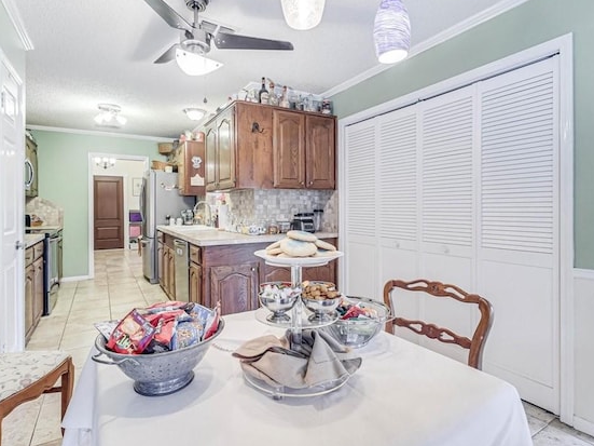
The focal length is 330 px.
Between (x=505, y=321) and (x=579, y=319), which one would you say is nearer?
(x=579, y=319)

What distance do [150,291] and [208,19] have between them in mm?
3760

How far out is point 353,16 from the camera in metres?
2.25

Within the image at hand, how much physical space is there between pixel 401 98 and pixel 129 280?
495cm

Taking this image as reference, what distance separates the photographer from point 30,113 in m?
4.41

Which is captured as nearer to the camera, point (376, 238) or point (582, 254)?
point (582, 254)

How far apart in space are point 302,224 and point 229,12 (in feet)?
6.71

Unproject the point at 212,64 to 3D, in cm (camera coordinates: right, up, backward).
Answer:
(-57, 107, -220)

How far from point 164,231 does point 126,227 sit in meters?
6.01

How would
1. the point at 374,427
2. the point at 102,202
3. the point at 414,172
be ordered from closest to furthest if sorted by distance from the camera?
the point at 374,427
the point at 414,172
the point at 102,202

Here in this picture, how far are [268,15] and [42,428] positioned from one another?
9.42 ft

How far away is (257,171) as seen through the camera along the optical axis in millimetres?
3247

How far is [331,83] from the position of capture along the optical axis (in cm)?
348

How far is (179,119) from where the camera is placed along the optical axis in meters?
4.83

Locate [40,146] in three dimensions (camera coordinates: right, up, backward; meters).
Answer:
(-4.03, 1.20, -5.07)

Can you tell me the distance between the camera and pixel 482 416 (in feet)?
2.50

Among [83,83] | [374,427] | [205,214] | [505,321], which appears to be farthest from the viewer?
[205,214]

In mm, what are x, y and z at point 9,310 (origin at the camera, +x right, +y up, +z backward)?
(-2018, -611, -2263)

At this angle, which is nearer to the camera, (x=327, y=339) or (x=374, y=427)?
(x=374, y=427)

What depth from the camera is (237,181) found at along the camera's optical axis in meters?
3.17

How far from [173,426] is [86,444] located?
925 millimetres

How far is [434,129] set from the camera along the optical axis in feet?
8.47

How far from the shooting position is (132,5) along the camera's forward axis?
82.2 inches
